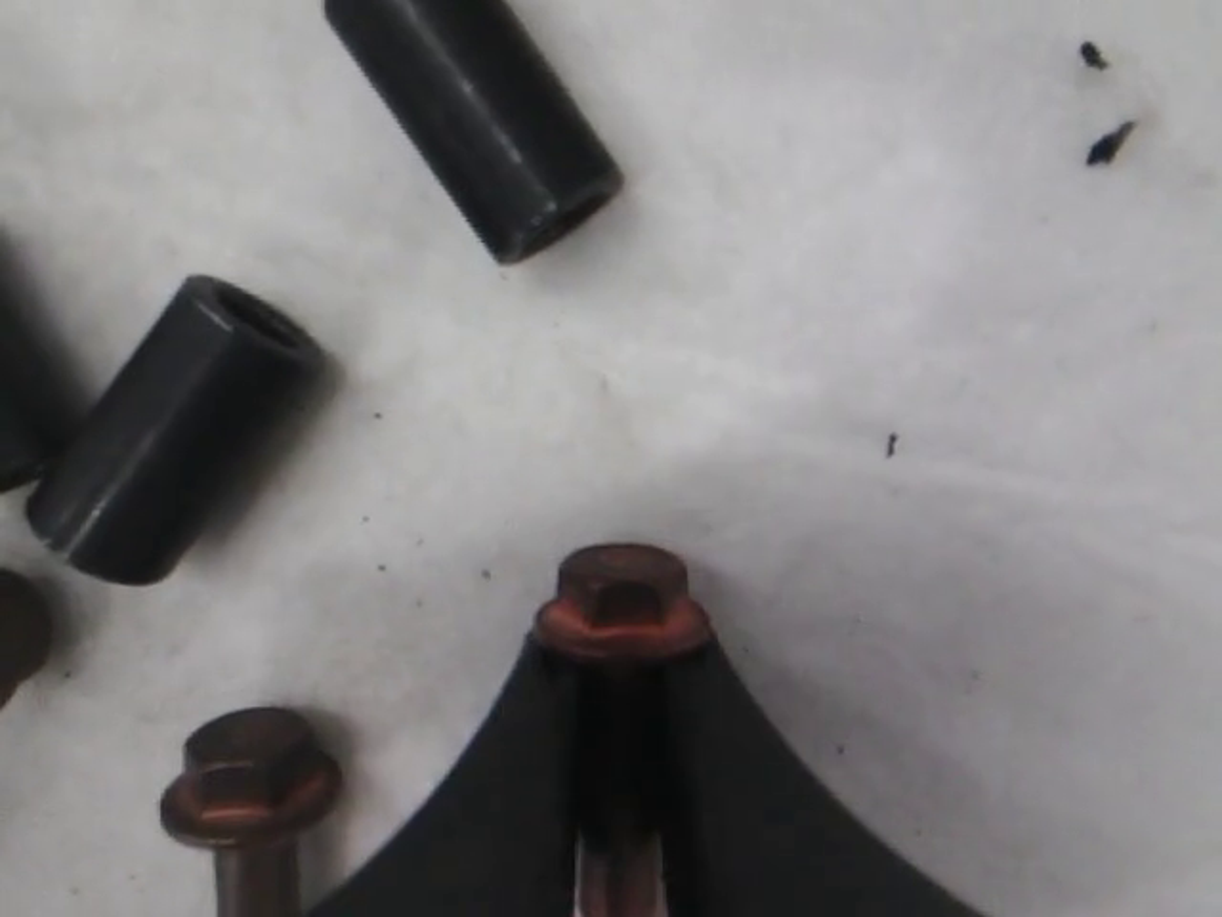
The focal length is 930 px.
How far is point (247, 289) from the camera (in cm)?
10.8
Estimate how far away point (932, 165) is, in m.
0.102
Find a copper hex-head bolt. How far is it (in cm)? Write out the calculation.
Pixel: (621, 606)
Opposite edges: (547, 603), (697, 603)
Apparent size = 697 − 547 = 150 px
Physical size ≈ 1.7 cm
Distance from the camera = focal length × physical size / apparent size = 930 × 1.7 / 150 = 10.5 cm
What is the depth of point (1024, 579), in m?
0.109
